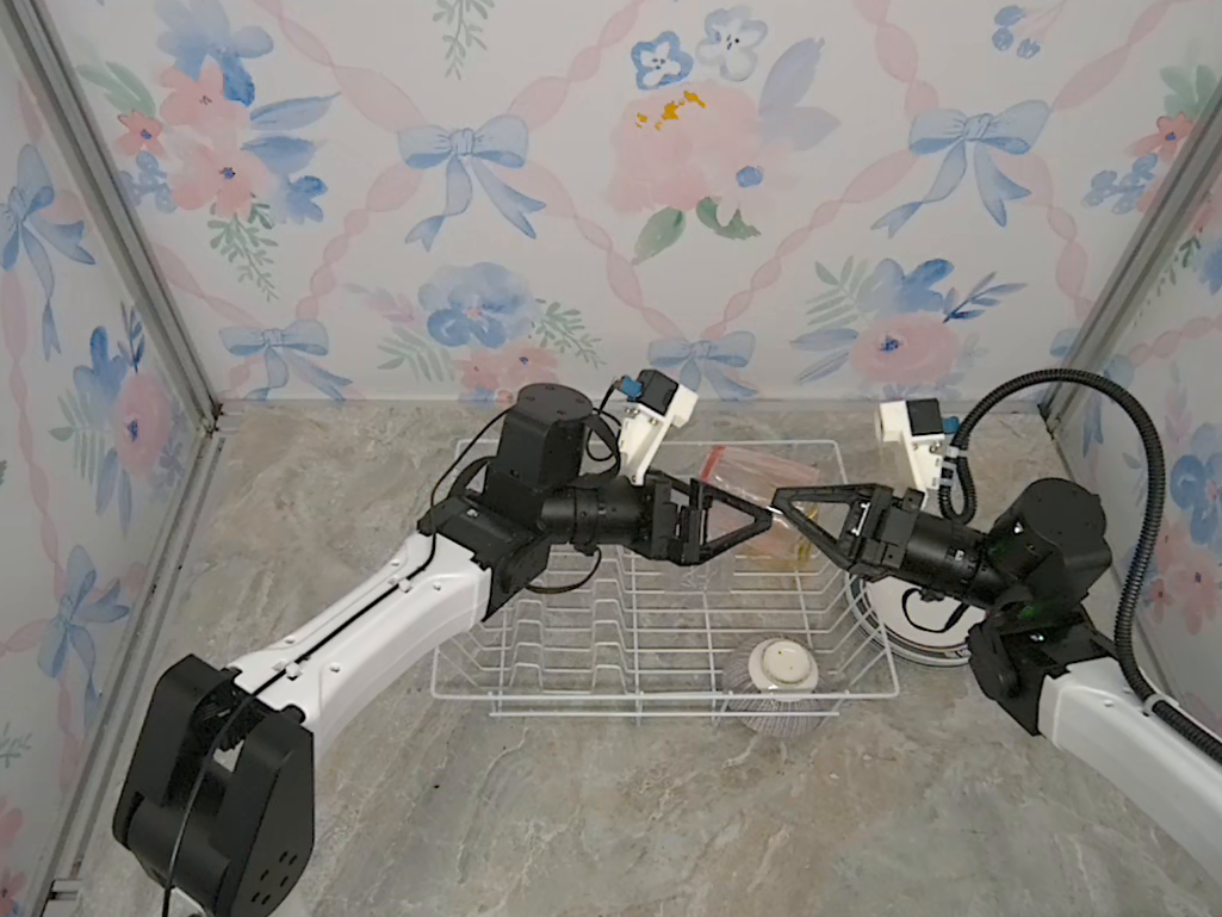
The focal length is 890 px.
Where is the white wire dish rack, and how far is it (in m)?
(776, 609), 1.027 m
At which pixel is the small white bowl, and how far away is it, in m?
(777, 664), 0.902 m
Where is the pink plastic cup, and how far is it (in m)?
(748, 472), 1.166 m
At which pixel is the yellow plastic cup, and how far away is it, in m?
(794, 556), 0.709 m
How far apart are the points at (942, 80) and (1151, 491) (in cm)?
54.7
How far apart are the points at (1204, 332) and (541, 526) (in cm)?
81.1
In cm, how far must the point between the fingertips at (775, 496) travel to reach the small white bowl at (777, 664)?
25.4
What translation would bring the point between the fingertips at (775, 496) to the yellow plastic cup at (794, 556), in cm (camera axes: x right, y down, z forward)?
1.3, 4.7, -0.9
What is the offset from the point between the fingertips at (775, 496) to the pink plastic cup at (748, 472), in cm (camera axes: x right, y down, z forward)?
6.2, -3.3, 44.8
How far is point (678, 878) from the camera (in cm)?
84.4
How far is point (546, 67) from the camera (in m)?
0.92
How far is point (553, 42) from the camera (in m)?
0.90
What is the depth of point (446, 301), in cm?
114.0
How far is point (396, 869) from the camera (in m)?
0.85
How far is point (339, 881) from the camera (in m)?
0.84
